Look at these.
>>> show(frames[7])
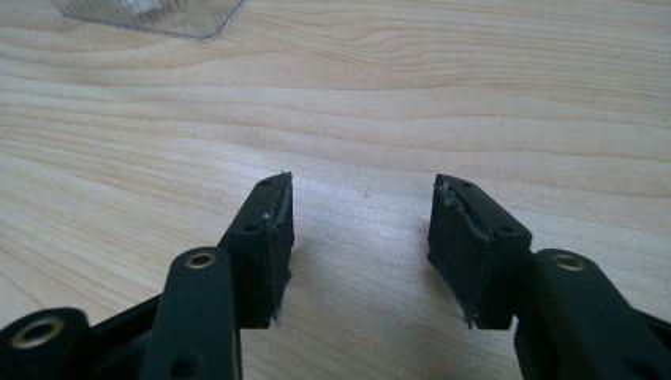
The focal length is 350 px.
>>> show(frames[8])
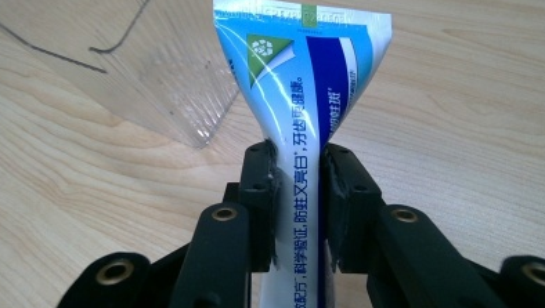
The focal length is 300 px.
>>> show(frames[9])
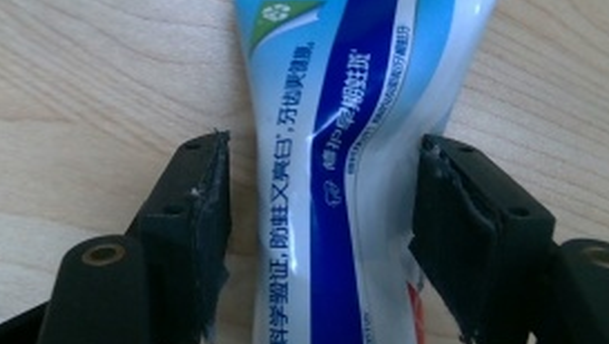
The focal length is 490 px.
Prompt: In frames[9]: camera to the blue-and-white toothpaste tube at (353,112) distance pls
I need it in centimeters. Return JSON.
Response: {"result_cm": 8.8}

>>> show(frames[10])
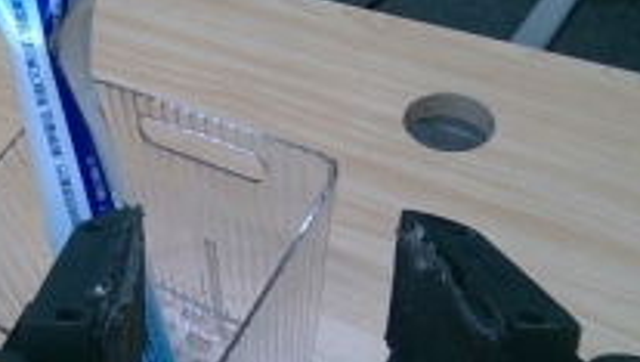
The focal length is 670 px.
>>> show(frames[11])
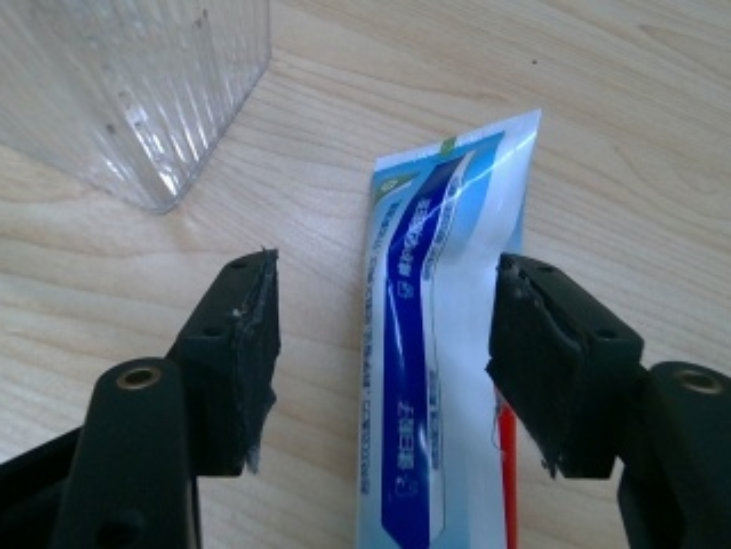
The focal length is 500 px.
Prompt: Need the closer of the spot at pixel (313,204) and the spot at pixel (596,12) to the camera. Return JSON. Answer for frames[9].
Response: {"result": "spot at pixel (313,204)"}

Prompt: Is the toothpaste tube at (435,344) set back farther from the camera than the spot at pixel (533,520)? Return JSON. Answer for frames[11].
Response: {"result": false}

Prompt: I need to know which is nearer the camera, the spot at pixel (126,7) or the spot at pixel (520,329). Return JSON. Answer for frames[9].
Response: {"result": "spot at pixel (520,329)"}

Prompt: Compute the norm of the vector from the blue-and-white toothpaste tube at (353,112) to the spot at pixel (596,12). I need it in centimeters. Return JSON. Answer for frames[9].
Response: {"result_cm": 10.0}

